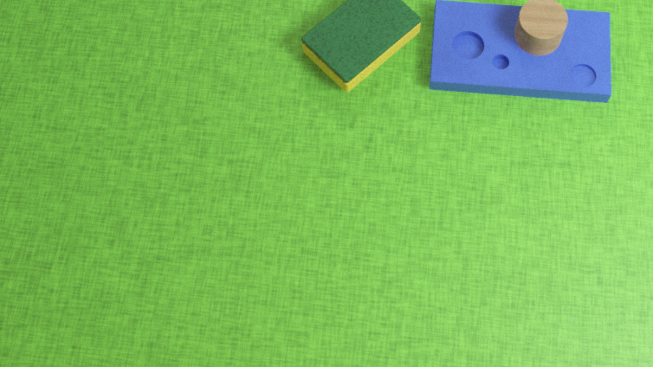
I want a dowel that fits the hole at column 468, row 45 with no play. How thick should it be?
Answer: 2.9 centimetres
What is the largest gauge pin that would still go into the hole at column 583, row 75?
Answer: 2.3 centimetres
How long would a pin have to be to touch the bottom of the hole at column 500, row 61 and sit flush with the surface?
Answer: 0.8 centimetres
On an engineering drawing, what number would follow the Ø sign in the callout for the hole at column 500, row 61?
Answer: 1.5 centimetres
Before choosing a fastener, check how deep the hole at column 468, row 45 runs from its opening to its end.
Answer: 0.7 centimetres
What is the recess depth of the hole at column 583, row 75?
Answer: 0.4 centimetres
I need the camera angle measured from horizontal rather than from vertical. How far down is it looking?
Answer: 69°
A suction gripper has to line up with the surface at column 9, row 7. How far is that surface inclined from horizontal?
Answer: 0°
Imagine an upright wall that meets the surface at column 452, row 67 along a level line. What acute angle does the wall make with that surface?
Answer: 90°
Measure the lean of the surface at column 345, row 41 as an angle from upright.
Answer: 90°
